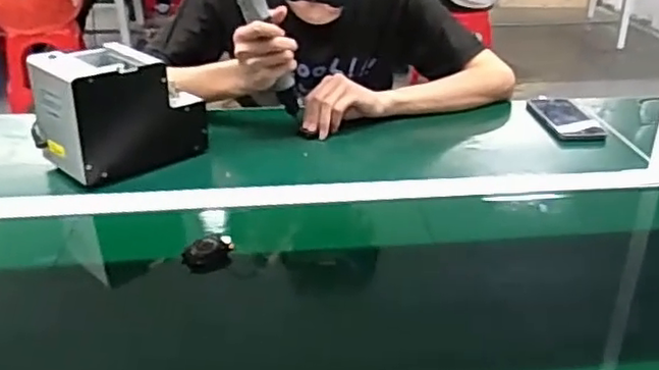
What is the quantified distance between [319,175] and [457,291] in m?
0.421

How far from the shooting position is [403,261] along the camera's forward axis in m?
1.267

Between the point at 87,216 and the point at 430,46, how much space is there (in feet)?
2.193

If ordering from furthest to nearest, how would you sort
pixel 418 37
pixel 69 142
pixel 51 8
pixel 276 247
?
pixel 51 8, pixel 418 37, pixel 276 247, pixel 69 142

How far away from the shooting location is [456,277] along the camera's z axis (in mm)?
1221

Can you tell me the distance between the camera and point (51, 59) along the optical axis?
82.3 cm

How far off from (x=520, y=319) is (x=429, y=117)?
0.399 m

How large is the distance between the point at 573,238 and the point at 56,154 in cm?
79.9

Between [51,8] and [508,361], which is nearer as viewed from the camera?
[508,361]

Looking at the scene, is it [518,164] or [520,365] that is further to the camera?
[520,365]

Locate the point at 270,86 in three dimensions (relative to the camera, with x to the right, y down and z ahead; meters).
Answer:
(-0.084, -0.142, 0.936)

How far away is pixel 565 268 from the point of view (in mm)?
1088

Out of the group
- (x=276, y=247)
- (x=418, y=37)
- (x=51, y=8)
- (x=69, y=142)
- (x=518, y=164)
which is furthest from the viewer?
(x=51, y=8)

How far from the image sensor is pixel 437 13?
1.151m

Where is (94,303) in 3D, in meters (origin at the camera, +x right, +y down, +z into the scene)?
(-0.502, 0.252, 1.450)

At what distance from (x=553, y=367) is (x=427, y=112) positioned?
49.4 cm

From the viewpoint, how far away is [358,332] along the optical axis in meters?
1.356

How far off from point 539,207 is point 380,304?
15.55 inches

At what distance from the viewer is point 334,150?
0.985 m

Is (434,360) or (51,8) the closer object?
(434,360)

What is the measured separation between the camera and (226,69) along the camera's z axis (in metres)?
0.967

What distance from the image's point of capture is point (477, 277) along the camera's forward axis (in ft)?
3.939

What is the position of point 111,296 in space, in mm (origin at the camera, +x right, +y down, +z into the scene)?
(-470, 240, 1461)
